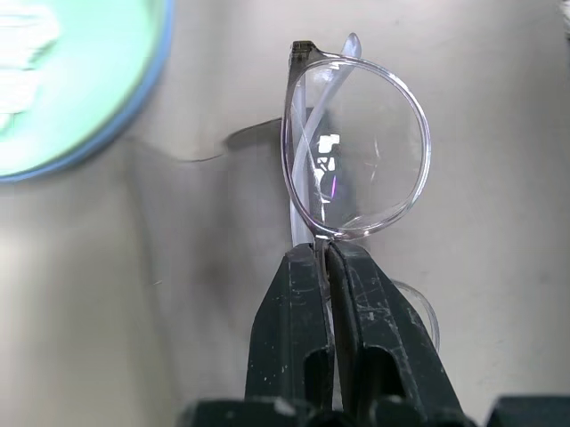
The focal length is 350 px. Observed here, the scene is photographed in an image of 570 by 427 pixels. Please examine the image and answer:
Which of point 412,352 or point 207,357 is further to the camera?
point 207,357

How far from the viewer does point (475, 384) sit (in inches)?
6.24

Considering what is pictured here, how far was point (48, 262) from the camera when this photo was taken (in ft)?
0.619

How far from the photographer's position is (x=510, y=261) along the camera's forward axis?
0.164m

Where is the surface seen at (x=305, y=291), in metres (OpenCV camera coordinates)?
(0.004, 0.016, 0.073)

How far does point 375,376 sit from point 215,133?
0.154 m

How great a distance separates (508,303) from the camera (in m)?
0.162

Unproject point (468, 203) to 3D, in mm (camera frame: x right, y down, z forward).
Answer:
(88, -6, 167)

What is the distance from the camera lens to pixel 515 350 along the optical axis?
0.158m

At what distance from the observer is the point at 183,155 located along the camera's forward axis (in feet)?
0.611

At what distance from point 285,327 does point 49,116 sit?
0.193 metres

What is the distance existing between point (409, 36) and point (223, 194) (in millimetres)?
129

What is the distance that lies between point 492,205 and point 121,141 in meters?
0.193

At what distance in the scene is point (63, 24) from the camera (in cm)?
19.5

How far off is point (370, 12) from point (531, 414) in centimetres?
19.7

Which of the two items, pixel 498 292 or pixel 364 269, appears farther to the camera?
pixel 498 292

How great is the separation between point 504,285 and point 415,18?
14.4cm

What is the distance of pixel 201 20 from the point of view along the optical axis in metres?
0.196

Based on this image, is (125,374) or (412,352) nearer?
(412,352)

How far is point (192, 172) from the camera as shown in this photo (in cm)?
18.4

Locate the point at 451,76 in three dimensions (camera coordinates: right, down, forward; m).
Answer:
(0.086, -0.072, 0.178)
